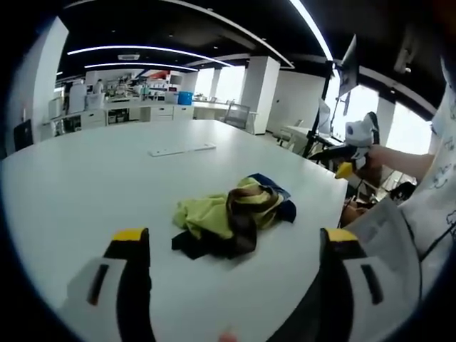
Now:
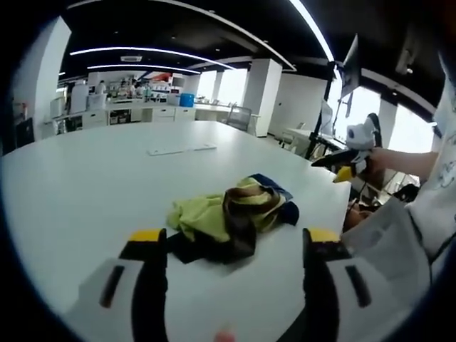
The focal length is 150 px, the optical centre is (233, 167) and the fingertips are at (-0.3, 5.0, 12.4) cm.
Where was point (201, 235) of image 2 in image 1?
[207, 233]
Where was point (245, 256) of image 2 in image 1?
[246, 252]
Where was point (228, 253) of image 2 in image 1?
[231, 249]
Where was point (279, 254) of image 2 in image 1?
[278, 249]
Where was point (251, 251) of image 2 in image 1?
[252, 247]
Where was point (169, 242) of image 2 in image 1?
[177, 240]
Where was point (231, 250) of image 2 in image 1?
[233, 247]
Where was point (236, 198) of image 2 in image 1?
[238, 198]
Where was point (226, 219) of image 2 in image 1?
[229, 217]
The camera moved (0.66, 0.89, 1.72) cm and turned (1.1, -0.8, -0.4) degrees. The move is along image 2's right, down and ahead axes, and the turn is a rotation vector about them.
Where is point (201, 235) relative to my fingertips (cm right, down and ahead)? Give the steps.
Match in image 1: (207, 233)
Lens distortion: small
With the camera's turn undone = (207, 233) rotated by (-1.1, 0.8, 0.4) degrees = (208, 236)
Parallax in x = 208 - 201 = 7 px, too small to triangulate
Depth: about 21.3 cm
Right of the camera: about -4.9 cm
Down from the camera: about 10.6 cm
Offset = (right, down, depth) - fingertips = (-4.9, 10.6, 21.3) - (-0.3, 5.0, 12.4) = (-4.6, 5.6, 8.9) cm
Would the fingertips close on that exact spot? no
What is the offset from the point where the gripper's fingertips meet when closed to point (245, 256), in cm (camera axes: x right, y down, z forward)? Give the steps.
Match in image 1: (246, 252)
Lens distortion: too large to triangulate
Depth: about 20.2 cm
Right of the camera: about 1.8 cm
Down from the camera: about 13.8 cm
Offset = (right, down, depth) - fingertips = (1.8, 13.8, 20.2) - (-0.3, 5.0, 12.4) = (2.1, 8.8, 7.8) cm
Would the fingertips close on that exact spot? no
